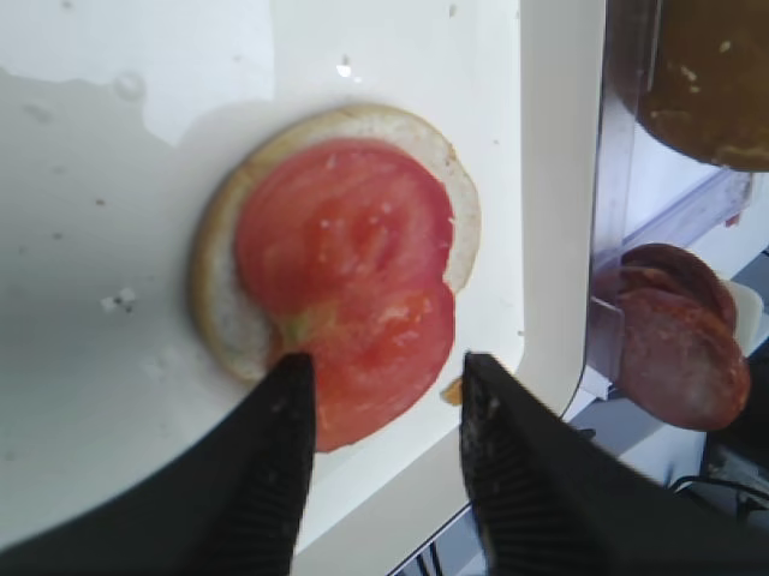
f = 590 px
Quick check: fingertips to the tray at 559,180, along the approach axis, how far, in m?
Approx. 0.094m

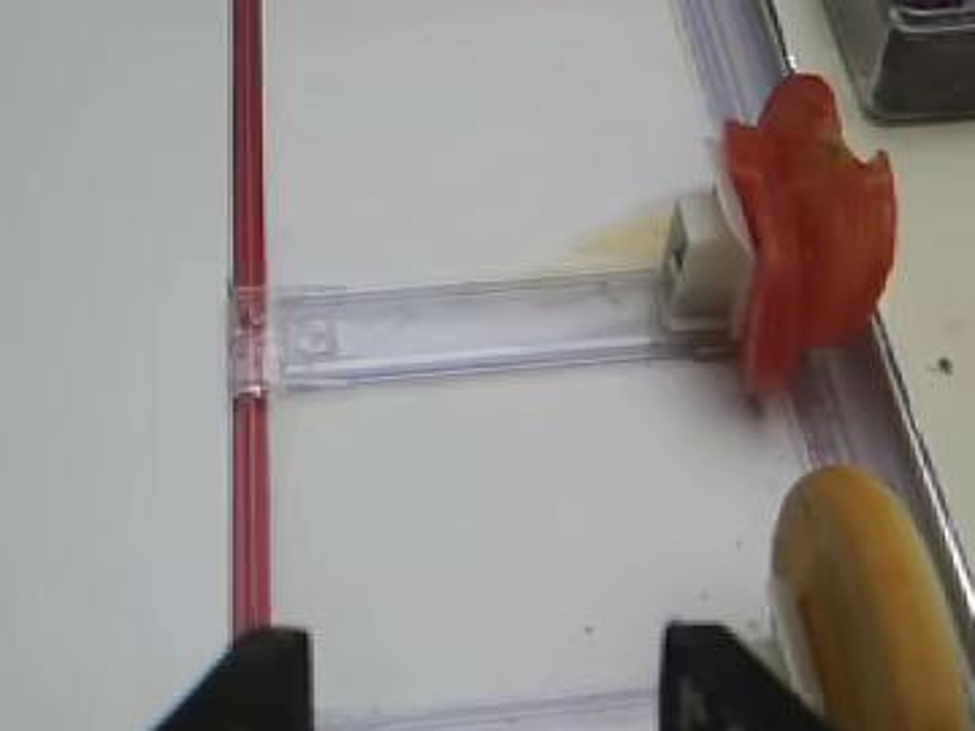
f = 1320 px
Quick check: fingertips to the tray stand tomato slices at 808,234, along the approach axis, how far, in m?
Approx. 0.256m

